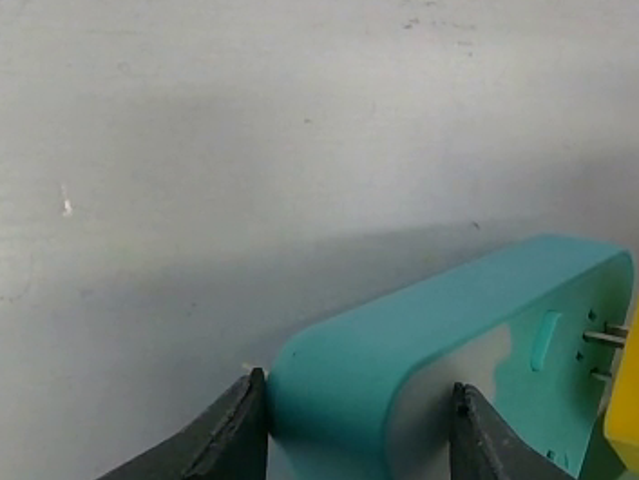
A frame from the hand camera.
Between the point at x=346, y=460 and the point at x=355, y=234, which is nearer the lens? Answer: The point at x=346, y=460
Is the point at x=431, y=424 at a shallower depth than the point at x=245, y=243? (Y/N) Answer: Y
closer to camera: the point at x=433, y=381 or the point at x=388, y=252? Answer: The point at x=433, y=381
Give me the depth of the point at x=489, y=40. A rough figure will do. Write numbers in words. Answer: Twenty-four centimetres
